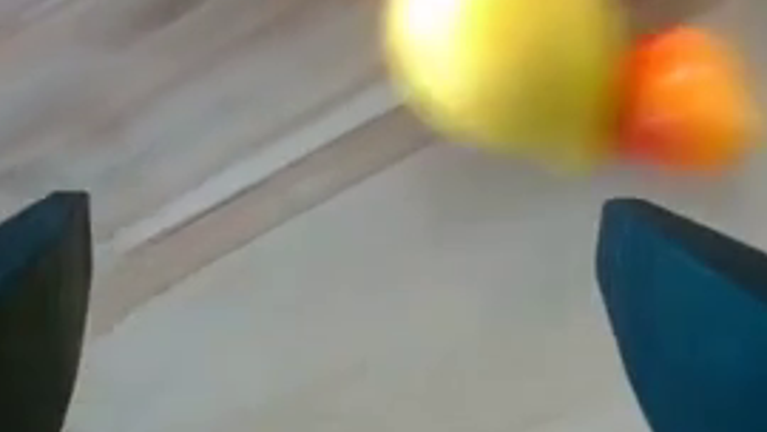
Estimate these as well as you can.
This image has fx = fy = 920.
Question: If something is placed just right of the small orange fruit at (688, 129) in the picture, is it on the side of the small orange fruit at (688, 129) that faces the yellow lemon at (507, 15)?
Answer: no

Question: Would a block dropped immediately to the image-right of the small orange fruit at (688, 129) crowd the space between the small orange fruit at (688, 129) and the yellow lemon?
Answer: no

